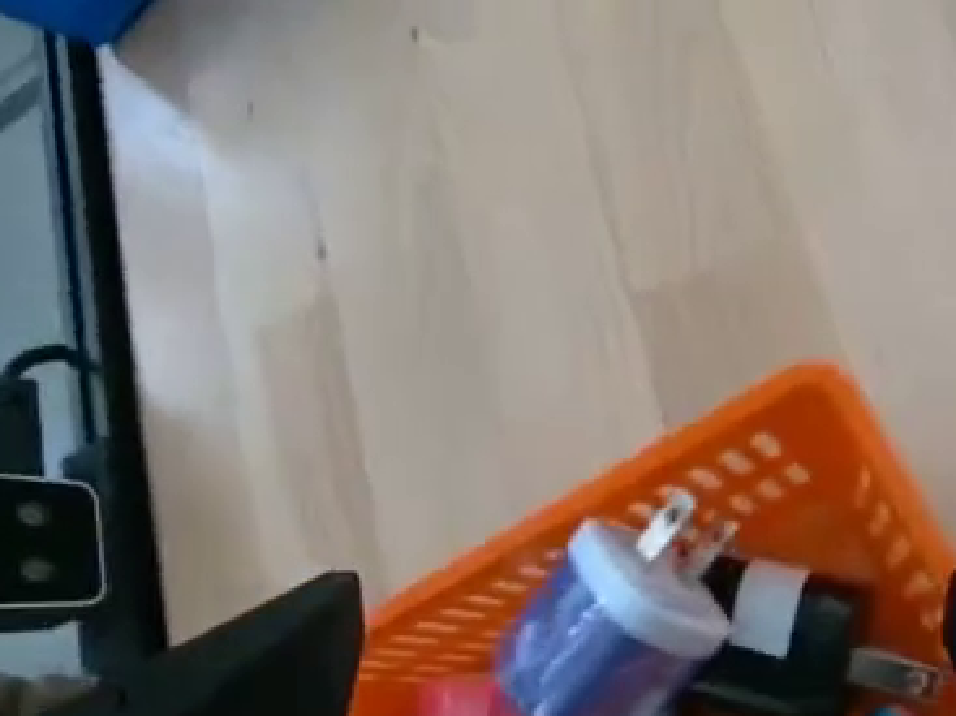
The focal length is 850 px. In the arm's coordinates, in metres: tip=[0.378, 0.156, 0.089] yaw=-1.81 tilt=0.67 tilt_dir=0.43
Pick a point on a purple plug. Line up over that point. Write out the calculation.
Purple plug: at (603, 626)
Spot straight below the gripper: (781, 602)
Gap right in the picture ≈ -0.025 m
Gap up in the picture ≈ -0.004 m
Picture right, in the arm's axes = (cos(yaw), sin(yaw)) = (cos(-1.81), sin(-1.81)) = (-0.237, -0.972)
Picture up, in the arm's axes = (-sin(yaw), cos(yaw)) = (0.972, -0.237)
Move = gap right × picture right + gap up × picture up = -0.025 × (-0.237, -0.972) + (-0.004) × (0.972, -0.237) = (0.002, 0.025) m
New position = tip + move = (0.378, 0.156) + (0.002, 0.025) = (0.380, 0.181) m
Length of the move = √(0.002² + 0.025²) = 0.025 m
Lined up to begin with (within 0.02 m)? 0.025 ≥ 0.02, so no
